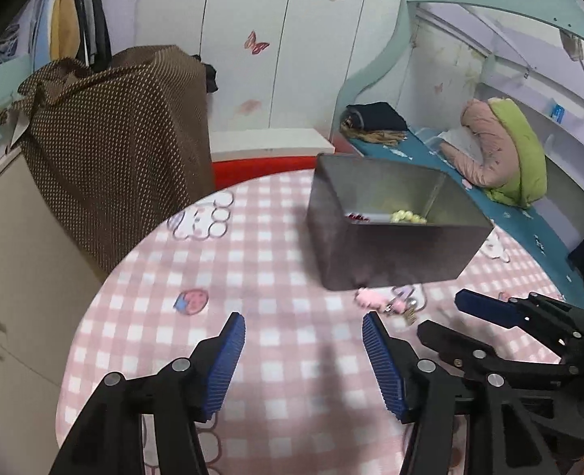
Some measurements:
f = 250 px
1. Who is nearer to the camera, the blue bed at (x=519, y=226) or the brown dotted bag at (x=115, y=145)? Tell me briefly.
the brown dotted bag
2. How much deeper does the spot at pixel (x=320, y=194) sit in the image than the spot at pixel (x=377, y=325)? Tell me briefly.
Just about 9.1 cm.
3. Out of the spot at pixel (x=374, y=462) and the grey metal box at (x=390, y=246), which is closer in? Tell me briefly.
The spot at pixel (x=374, y=462) is nearer.
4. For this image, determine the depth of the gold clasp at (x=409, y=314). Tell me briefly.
17.4 cm.
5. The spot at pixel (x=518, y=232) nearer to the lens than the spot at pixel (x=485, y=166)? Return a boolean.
True
